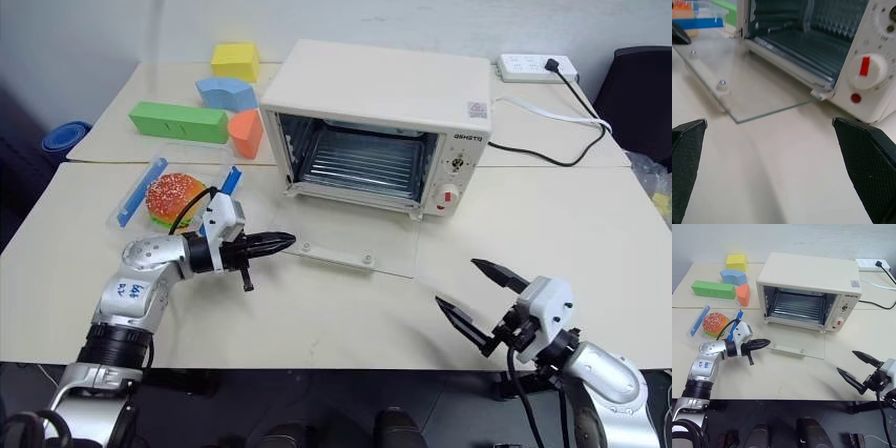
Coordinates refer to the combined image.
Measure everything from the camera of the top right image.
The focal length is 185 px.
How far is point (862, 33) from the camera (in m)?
0.21
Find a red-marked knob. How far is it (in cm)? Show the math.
Location: (866, 70)
Edges: (867, 54), (867, 89)
Span in pixels = 89 − 54 = 35 px
Physical span ≈ 4.0 cm
Distance from the camera = focal length × physical span / span in pixels = 185 × 4.0 / 35 = 21.1 cm
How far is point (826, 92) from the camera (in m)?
0.25
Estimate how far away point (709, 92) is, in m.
0.24
